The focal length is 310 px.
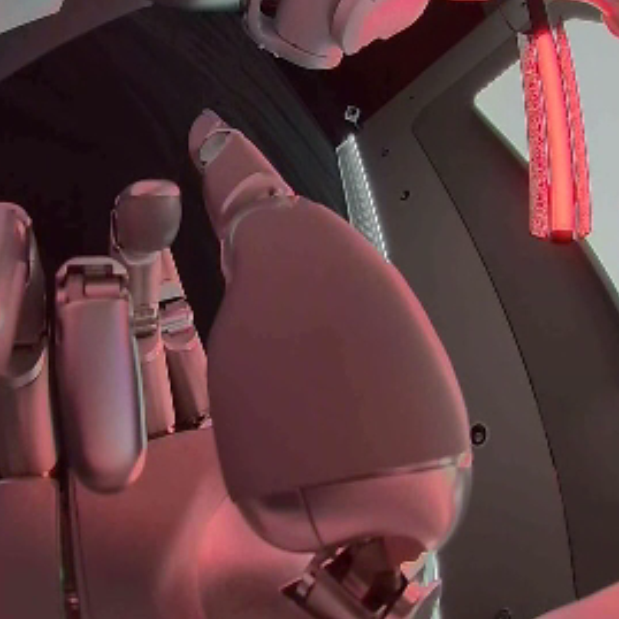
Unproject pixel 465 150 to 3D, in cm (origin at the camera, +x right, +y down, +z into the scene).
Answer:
(115.8, -83.6, 200.9)

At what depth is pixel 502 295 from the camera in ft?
5.12

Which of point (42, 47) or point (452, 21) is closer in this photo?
point (42, 47)

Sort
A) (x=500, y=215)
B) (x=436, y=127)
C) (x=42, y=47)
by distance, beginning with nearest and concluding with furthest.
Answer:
(x=42, y=47), (x=500, y=215), (x=436, y=127)

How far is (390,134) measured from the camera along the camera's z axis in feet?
8.49

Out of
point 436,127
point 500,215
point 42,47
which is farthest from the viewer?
point 436,127

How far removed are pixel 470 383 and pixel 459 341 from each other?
0.19 m

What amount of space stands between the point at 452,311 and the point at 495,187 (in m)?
0.70

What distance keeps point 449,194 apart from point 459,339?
80.9 centimetres

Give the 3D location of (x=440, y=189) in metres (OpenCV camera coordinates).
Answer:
(0.933, -0.619, 2.043)

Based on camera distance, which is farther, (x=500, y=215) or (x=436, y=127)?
(x=436, y=127)

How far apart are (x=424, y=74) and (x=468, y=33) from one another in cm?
59.8

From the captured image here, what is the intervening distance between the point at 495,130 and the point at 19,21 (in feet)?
8.08

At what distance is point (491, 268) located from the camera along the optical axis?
1649mm

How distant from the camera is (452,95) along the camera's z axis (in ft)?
7.43

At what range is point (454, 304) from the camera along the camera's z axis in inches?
67.89

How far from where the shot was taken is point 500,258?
1632 millimetres

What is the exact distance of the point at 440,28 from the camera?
2398 mm

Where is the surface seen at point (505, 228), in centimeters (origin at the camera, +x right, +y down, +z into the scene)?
(116.4, -32.2, 166.7)

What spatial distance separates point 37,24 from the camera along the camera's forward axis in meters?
0.20

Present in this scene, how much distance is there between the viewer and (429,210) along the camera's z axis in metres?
2.05

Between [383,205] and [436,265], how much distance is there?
2.146ft
